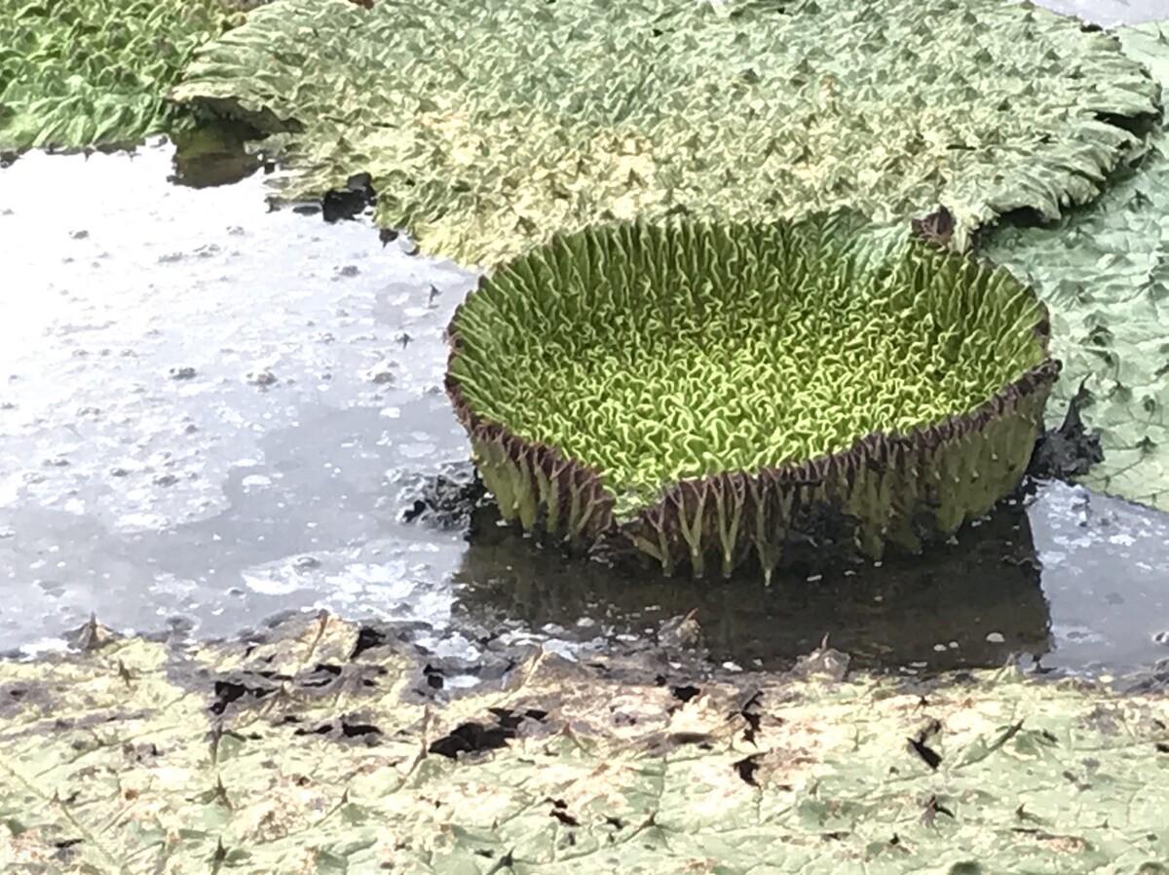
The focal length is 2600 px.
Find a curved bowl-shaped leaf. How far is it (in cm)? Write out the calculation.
Pixel: (750, 387)
Edges: (446, 387), (1050, 387)
Size in pixels = 1050 - 446 = 604 px
Physical size ≈ 49.0 cm
Distance from the camera = focal length × physical size / size in pixels = 2600 × 49.0 / 604 = 210.9 cm
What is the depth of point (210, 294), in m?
2.394
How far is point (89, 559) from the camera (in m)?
2.039
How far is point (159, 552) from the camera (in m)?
2.045
